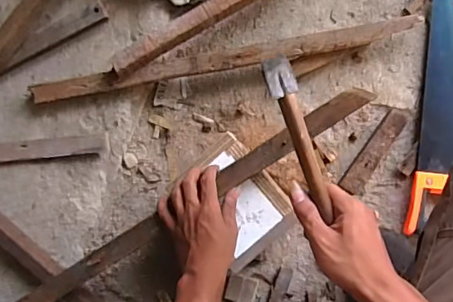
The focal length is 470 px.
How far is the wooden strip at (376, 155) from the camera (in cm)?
73.8
